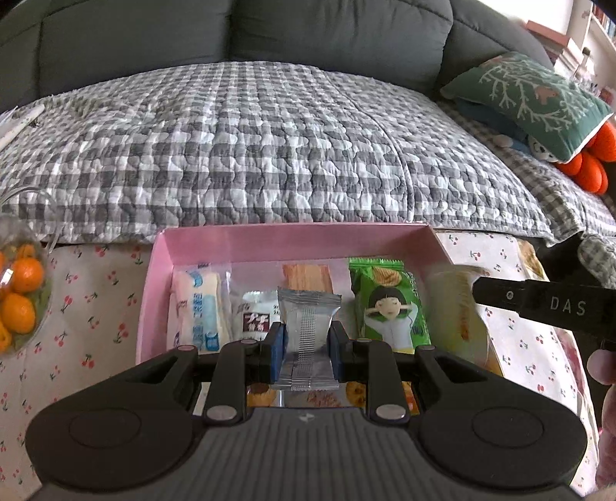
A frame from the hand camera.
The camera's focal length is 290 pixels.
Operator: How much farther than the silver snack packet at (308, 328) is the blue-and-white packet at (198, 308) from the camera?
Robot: 46 millimeters
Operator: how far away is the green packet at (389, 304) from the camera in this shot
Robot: 193 millimeters
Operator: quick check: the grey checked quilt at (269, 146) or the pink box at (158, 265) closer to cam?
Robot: The pink box
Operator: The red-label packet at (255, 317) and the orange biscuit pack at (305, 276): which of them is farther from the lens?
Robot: The orange biscuit pack
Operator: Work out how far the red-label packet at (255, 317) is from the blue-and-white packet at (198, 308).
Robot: 40 millimeters
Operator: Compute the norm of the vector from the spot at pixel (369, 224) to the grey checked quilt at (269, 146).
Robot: 123 millimeters
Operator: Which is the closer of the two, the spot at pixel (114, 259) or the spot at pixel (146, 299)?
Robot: The spot at pixel (146, 299)
